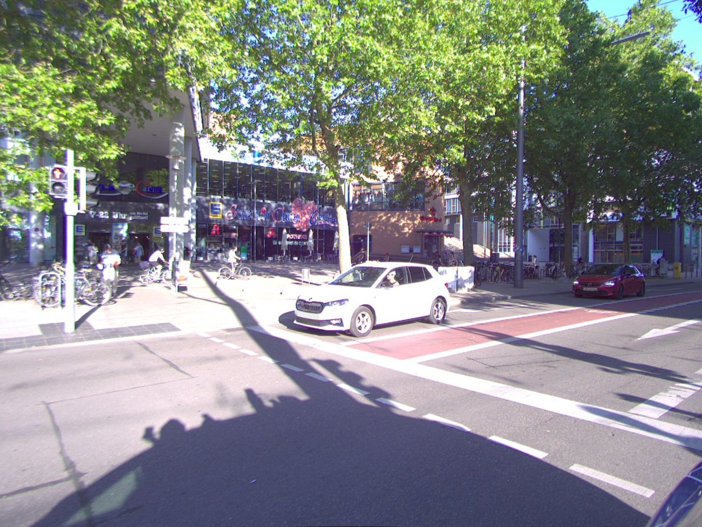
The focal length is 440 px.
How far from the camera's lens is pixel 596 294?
17986mm

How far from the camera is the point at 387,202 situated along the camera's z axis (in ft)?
166

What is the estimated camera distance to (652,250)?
5942cm

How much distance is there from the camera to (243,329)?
9.38 metres

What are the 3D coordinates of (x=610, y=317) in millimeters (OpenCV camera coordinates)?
(6691, 1325, 11241)

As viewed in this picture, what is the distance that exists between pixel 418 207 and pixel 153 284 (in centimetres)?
3564

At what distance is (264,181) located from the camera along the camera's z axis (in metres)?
45.3

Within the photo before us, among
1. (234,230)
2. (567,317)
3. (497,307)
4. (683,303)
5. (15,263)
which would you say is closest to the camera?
(567,317)

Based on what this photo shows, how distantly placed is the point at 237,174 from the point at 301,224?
8.78 meters

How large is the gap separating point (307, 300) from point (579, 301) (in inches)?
428

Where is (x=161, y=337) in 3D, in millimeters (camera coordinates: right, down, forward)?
(-3685, 1389, 8456)

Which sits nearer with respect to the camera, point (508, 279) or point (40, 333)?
point (40, 333)

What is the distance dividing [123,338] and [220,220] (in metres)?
35.5

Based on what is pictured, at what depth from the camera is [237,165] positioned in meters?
43.3

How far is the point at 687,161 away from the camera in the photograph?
27.3 meters

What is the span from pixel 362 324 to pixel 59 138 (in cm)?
852

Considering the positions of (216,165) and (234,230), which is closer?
(234,230)

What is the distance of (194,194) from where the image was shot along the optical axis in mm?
39824

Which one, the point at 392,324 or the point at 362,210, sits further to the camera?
the point at 362,210

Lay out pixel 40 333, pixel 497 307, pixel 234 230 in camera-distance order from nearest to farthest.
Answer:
pixel 40 333 < pixel 497 307 < pixel 234 230

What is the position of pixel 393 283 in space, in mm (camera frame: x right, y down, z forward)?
(901, 397, 9151)

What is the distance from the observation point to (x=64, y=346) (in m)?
7.69

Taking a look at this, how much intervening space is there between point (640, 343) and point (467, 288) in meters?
10.6
